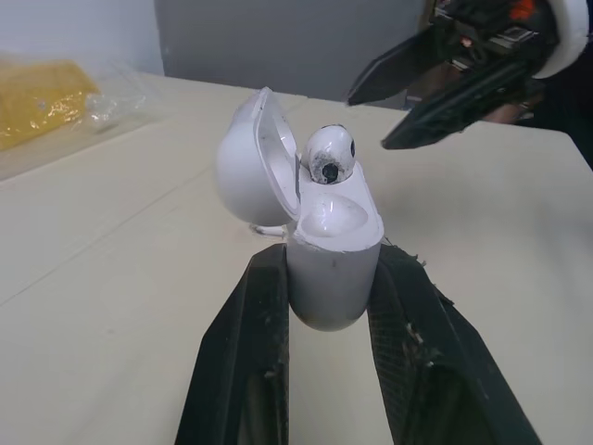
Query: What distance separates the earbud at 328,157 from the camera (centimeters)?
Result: about 8.3 cm
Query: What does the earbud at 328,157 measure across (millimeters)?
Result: about 12 mm
